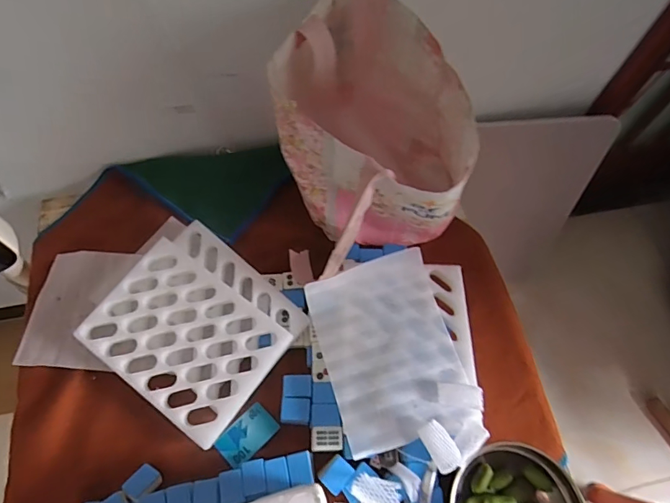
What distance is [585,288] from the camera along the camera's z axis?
1489 millimetres

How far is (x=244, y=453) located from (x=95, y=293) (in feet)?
1.21

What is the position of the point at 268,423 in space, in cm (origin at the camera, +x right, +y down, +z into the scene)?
(-10.1, 26.3, 67.2)

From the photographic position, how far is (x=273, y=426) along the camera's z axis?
0.67 m

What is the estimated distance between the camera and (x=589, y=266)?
1.45 metres

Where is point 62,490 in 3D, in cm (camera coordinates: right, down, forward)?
(-38.9, 34.1, 62.7)

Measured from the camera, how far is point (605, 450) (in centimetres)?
137.6

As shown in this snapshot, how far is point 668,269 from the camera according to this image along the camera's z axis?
54.43 inches

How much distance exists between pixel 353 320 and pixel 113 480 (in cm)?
42.5

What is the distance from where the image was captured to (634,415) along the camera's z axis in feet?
4.33

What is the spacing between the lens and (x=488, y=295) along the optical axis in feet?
2.59

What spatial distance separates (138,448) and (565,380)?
131.7 centimetres

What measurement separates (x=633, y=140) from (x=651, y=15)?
492 millimetres

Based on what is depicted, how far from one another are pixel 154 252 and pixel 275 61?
35.5cm

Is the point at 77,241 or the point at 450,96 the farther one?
the point at 77,241

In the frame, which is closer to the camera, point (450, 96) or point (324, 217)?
point (450, 96)

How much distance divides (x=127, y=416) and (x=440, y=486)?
0.48 metres

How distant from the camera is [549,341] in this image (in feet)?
4.81

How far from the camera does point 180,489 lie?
601mm

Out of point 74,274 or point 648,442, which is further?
point 648,442

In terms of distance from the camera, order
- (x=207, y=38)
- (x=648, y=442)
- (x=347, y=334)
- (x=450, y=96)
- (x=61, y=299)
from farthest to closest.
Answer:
1. (x=648, y=442)
2. (x=207, y=38)
3. (x=61, y=299)
4. (x=347, y=334)
5. (x=450, y=96)

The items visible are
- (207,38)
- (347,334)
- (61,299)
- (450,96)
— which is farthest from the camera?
(207,38)

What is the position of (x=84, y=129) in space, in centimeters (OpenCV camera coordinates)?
(-48.3, -23.5, 84.8)
